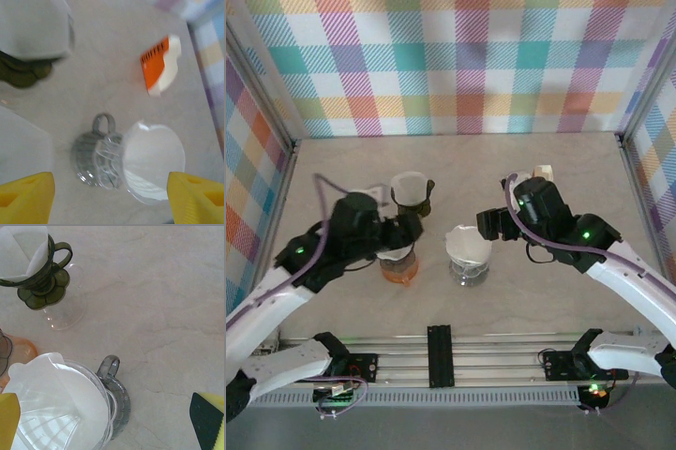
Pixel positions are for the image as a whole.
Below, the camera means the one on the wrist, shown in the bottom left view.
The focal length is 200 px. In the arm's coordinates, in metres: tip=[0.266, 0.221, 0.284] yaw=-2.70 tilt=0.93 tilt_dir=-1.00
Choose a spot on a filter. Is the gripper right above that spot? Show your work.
Filter: pixel (60, 401)
Spot straight below the gripper: (133, 419)
Gap right in the picture ≈ -0.077 m
Gap up in the picture ≈ 0.018 m
Picture right, in the arm's axes = (cos(yaw), sin(yaw)) = (cos(-2.70), sin(-2.70)) = (-0.904, -0.427)
Picture up, in the arm's axes = (-sin(yaw), cos(yaw)) = (0.427, -0.904)
Move = gap right * picture right + gap up * picture up = -0.077 * (-0.904, -0.427) + 0.018 * (0.427, -0.904) = (0.077, 0.017) m
Target = tip + move = (0.266, 0.221) + (0.077, 0.017) = (0.343, 0.238) m
Distance to move = sqrt(0.077^2 + 0.017^2) = 0.079 m
Lined up (within 0.02 m)? 0.079 >= 0.02, so no
